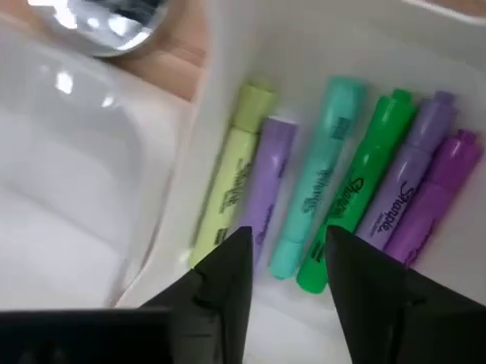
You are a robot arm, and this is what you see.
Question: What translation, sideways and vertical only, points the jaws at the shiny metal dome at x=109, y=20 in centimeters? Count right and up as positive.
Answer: [-9.6, 7.7]

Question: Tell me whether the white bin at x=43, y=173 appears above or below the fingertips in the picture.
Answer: above

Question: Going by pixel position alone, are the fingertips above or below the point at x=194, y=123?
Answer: below

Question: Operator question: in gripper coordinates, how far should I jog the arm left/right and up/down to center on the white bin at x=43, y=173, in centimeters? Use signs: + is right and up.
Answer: [-17.2, -2.2]

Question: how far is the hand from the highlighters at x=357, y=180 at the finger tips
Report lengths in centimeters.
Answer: 7.4

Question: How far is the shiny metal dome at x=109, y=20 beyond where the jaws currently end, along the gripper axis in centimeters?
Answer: 10.8

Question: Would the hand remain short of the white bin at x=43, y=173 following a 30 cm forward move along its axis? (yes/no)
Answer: no

